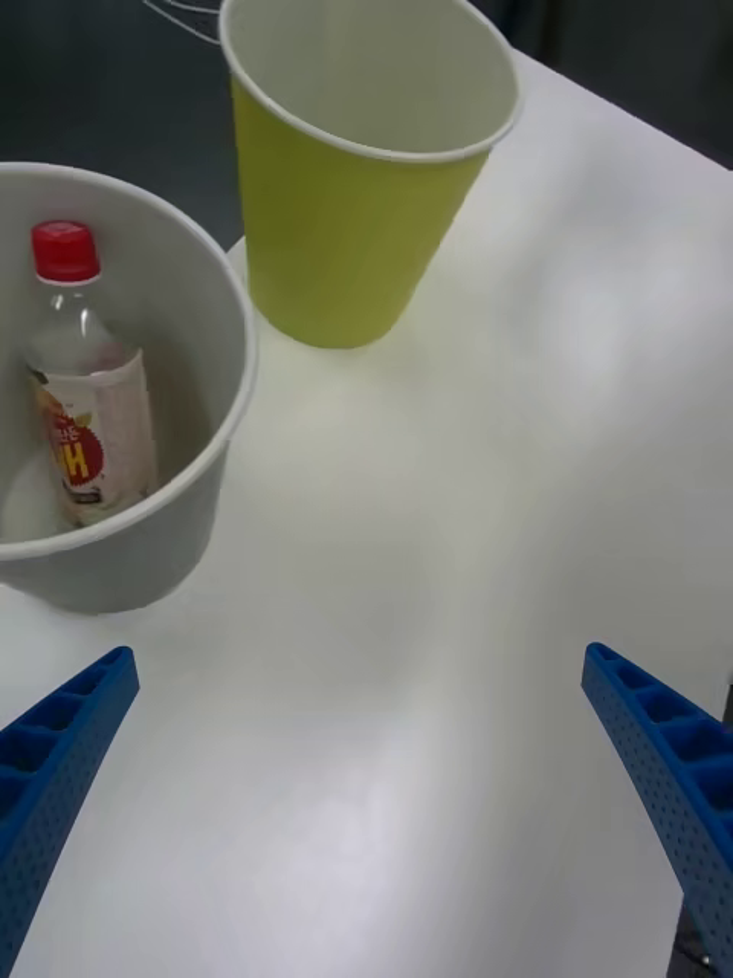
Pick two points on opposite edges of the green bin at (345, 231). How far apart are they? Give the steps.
True size ≈ 17.8 cm
Edges: (238, 174), (478, 174)
Size in pixels = 478 − 238 = 240 px
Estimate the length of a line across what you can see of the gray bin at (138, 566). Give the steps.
True size ≈ 26.9 cm
Edges: (128, 185), (128, 608)
Size in pixels = 608 − 185 = 423 px
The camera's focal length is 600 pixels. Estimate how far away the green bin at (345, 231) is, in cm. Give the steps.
Depth = focal length × true size ÷ size in pixels = 600 × 17.8 ÷ 240 = 44.5 cm
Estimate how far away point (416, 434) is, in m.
0.557
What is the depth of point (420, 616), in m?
0.488
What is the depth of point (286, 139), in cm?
36.8
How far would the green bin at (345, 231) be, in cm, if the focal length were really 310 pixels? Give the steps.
Depth = focal length × true size ÷ size in pixels = 310 × 17.8 ÷ 240 = 23.0 cm
